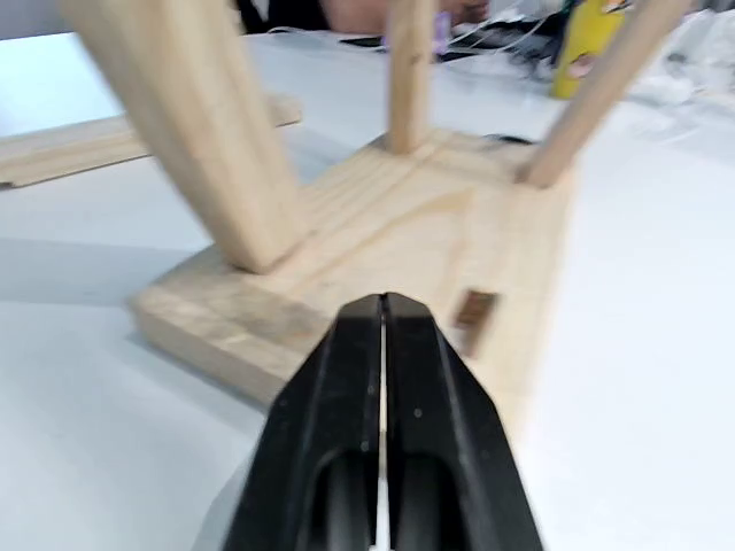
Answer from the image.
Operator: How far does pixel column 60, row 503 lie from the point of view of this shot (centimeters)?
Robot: 9.9 centimeters
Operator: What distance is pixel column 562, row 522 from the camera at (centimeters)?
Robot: 10.3 centimeters
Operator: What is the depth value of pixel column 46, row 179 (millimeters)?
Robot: 233 millimeters
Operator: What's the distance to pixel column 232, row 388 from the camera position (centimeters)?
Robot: 12.9 centimeters
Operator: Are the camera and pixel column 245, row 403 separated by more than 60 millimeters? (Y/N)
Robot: Y
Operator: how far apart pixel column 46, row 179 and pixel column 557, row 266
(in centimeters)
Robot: 31.9 centimeters
